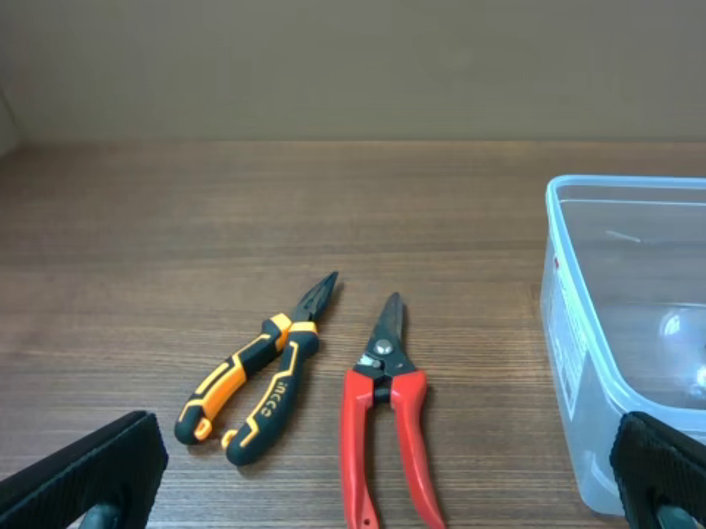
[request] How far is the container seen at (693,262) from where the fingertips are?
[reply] ~310 millimetres
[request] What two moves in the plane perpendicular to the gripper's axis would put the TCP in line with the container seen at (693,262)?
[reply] 205 millimetres right, 68 millimetres down
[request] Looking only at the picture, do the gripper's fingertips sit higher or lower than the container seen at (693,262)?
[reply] lower
